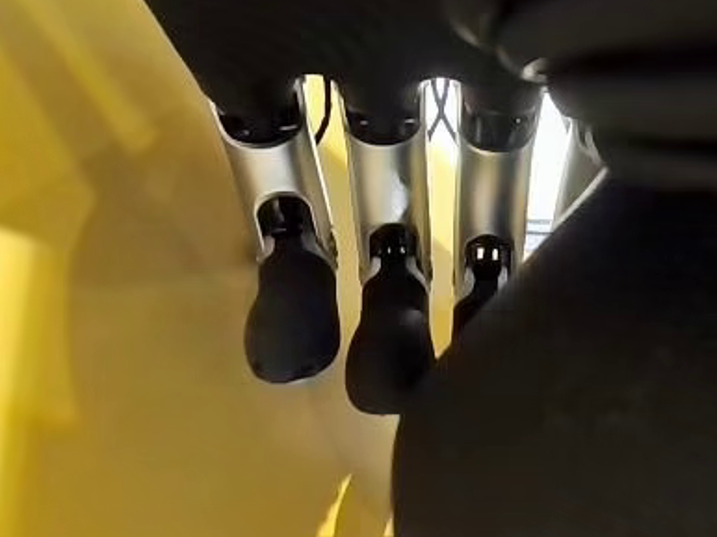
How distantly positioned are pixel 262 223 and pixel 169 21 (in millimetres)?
49

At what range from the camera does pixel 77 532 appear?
12.0cm

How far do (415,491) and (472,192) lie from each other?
0.07 metres

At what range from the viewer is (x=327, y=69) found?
92mm

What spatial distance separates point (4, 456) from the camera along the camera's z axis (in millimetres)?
118

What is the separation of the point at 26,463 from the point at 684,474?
0.12 metres

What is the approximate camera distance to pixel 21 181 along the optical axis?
147mm

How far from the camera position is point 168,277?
163 mm

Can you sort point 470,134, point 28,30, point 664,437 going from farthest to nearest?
point 28,30, point 470,134, point 664,437

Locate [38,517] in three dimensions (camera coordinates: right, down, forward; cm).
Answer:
(-6.2, 4.9, 11.6)

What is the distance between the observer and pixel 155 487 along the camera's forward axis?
0.14 m

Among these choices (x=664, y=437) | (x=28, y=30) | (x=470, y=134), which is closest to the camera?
(x=664, y=437)

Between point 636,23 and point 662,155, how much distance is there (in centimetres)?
1.5

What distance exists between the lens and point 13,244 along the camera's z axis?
139 millimetres

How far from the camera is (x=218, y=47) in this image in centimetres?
9.2

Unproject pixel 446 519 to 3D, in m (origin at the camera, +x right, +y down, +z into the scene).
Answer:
(0.012, 0.033, 0.072)

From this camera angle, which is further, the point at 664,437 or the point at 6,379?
the point at 6,379

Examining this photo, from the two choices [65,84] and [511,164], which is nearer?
[511,164]

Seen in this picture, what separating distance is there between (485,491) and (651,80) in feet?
0.16

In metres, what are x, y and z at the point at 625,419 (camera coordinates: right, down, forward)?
(0.029, 0.016, 0.059)

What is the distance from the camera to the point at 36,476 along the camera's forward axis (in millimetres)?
120

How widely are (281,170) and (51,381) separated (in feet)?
0.22

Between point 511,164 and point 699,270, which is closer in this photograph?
point 699,270
